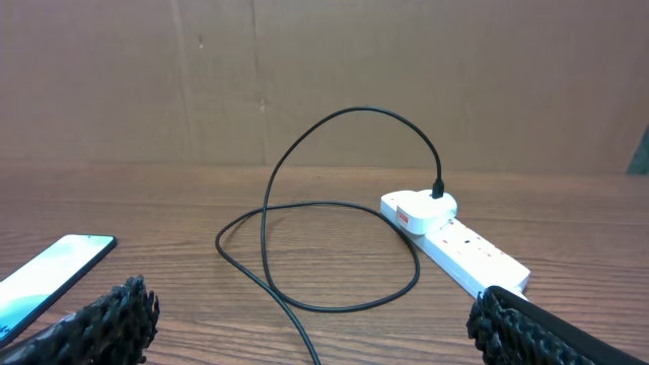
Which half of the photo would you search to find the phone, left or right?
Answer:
left
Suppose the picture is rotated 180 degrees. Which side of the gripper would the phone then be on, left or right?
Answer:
right
